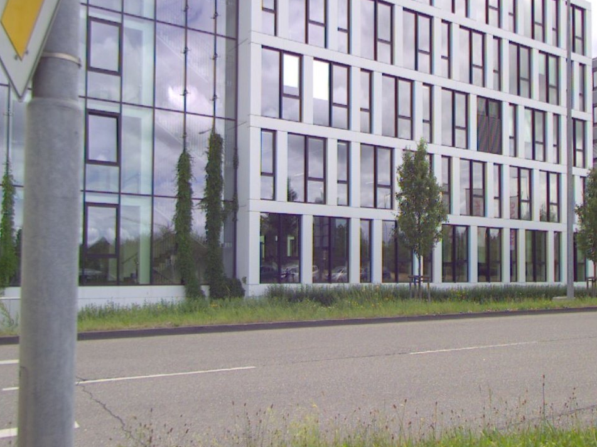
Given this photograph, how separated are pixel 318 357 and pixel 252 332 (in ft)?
8.69

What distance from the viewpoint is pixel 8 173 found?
22.7 m

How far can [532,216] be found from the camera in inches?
1438

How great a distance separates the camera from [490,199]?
3461 centimetres

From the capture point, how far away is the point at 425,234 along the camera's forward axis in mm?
23614

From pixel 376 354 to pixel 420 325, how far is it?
3968 millimetres

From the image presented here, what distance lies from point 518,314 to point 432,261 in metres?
17.1

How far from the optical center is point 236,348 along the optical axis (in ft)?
31.3

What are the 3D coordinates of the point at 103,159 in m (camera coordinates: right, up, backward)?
(-7.66, 2.42, -24.63)

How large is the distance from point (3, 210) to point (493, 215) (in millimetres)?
24862

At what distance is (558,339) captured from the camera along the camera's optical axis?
1096 centimetres

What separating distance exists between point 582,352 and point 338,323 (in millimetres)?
4951

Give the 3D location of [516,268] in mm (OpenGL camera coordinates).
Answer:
(12700, -2485, -35593)

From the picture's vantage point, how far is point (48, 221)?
194cm

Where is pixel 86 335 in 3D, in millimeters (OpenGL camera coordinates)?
(-3566, -1827, -10471)

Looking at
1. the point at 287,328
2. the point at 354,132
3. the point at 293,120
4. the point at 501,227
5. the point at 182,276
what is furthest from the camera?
the point at 501,227

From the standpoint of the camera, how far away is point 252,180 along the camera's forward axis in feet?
87.3

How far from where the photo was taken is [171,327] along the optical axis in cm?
1127

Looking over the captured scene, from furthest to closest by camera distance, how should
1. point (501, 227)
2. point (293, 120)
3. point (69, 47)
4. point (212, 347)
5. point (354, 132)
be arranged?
point (501, 227) > point (354, 132) > point (293, 120) > point (212, 347) > point (69, 47)

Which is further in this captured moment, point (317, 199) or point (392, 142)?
point (392, 142)

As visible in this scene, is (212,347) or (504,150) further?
(504,150)

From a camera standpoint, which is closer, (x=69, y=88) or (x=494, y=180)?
(x=69, y=88)

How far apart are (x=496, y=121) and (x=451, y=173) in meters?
4.91
